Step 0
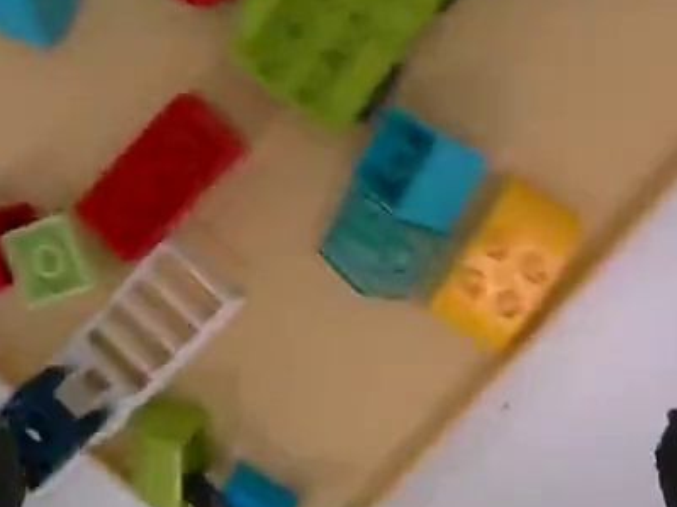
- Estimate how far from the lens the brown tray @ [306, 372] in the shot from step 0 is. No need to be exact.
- I'd say 0.28 meters.
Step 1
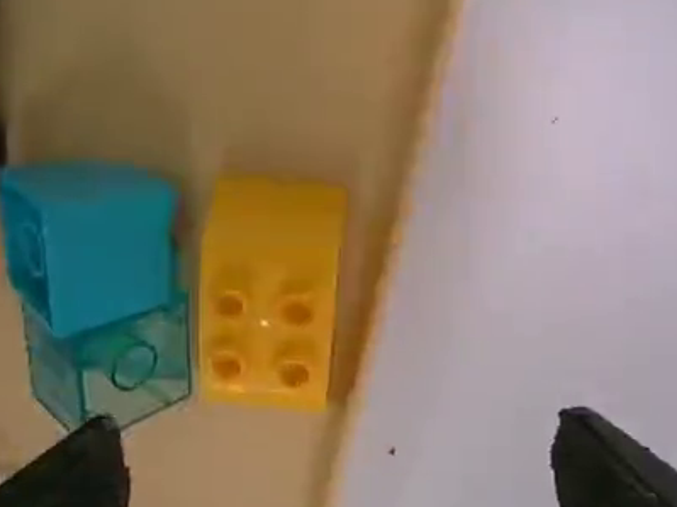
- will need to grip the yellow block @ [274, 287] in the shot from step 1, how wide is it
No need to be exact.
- Something like 0.03 meters.
